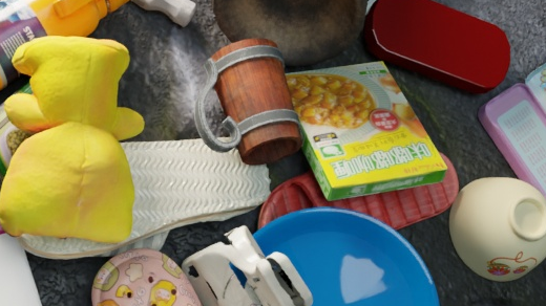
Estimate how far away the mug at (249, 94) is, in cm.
98.9
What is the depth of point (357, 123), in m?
1.008
